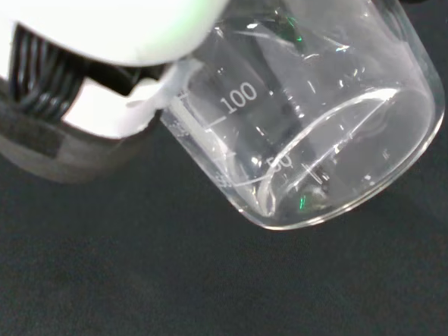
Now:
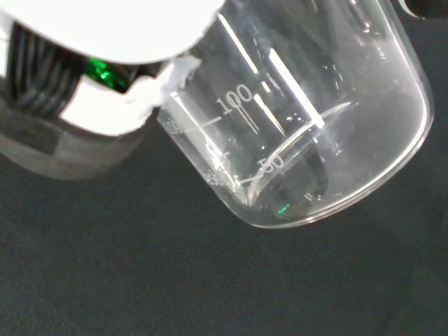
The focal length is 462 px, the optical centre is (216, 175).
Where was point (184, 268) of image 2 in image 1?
[244, 318]
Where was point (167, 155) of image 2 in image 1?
[211, 189]
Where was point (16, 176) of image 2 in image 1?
[57, 225]
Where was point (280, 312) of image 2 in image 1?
out of view
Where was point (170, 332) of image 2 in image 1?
out of view
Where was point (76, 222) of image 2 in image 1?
[119, 269]
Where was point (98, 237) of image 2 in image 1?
[142, 284]
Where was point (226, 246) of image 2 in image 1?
[293, 288]
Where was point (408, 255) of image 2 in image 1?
out of view
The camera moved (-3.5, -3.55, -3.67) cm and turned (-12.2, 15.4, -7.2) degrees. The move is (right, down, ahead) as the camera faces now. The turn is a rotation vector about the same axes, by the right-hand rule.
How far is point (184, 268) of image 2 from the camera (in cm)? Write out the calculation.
Match in image 1: (244, 318)
Lens distortion: small
With the camera's turn undone = (244, 318) rotated by (12.2, -15.4, 7.2) degrees = (108, 212)
Shift in x = 108 − 184 = -76 px
Pixels from centre = 108 − 216 = -108 px
Depth = (focal length × move right − pixels from centre × move ahead) / shift = (462 × (-3.5) − (-108) × (-3.67)) / (-76) = (-1617 − 396.36) / (-76) = -2013.36 / (-76) = 26.5 cm
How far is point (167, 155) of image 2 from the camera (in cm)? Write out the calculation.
Match in image 1: (211, 189)
Lens distortion: small
With the camera's turn undone = (211, 189) rotated by (12.2, -15.4, 7.2) degrees = (87, 79)
Shift in x = 87 − 167 = -80 px
Pixels from centre = 87 − 216 = -129 px
Depth = (focal length × move right − pixels from centre × move ahead) / shift = (462 × (-3.5) − (-129) × (-3.67)) / (-80) = (-1617 − 473.43) / (-80) = -2090.43 / (-80) = 26.1 cm
